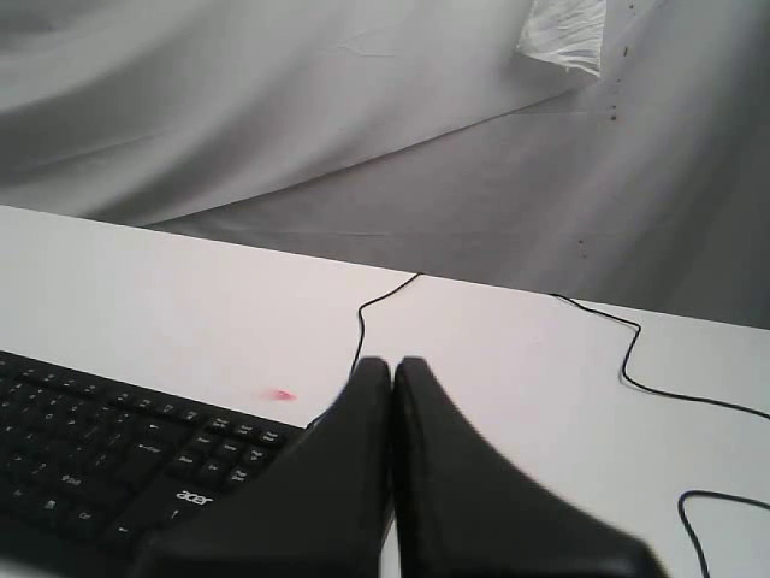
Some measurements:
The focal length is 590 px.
Question: So is the keyboard seen at [111, 463] left of the fingers, or right of them?
Answer: Left.

Question: In the approach direction, what's the distance between the fingertips and the keyboard seen at [111, 463]?
Answer: Around 207 mm.

Question: Need the vertical delta between the gripper's pointing axis and the keyboard seen at [111, 463] in gripper coordinates.
Answer: Down by 172 mm.

